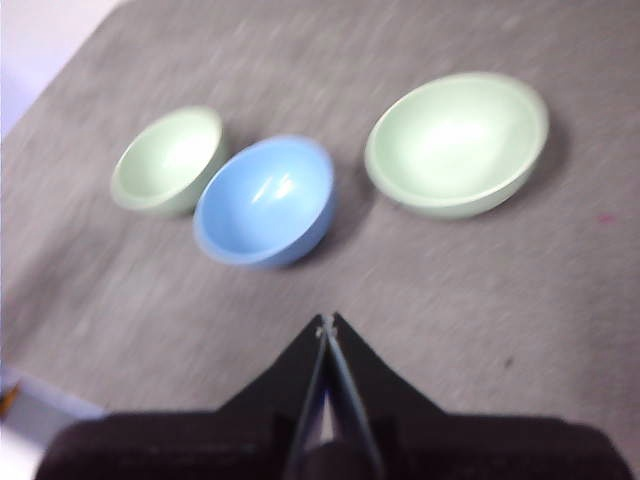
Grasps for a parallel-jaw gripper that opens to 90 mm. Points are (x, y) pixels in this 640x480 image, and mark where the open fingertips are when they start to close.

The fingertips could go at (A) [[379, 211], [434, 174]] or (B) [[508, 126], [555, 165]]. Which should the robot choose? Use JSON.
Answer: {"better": "A", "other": "slips"}

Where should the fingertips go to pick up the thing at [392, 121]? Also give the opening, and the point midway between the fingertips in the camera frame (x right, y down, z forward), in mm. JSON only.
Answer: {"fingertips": [[470, 159], [567, 139]], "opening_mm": 71, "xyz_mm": [149, -70, 357]}

